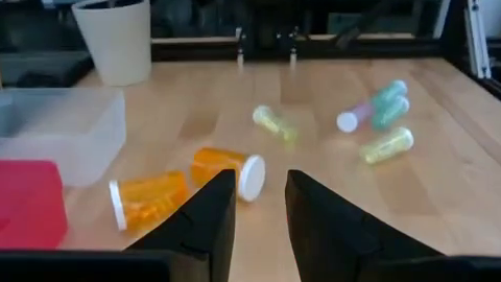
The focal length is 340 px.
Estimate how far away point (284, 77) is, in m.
0.581
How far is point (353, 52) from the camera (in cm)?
64.7
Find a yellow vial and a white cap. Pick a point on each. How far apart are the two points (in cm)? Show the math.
Yellow vial: at (392, 144), depth ≈ 36.6 cm
White cap: at (252, 175), depth ≈ 30.7 cm
Gap in the image plane ≈ 15.9 cm
Depth gap = 36.6 − 30.7 = 5.9 cm
Distance = √(gap in the image plane² + depth gap²) = √(15.9² + 5.9²) = 17.0 cm
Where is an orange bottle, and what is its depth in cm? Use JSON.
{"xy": [212, 160], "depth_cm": 32.8}
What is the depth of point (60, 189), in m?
0.285
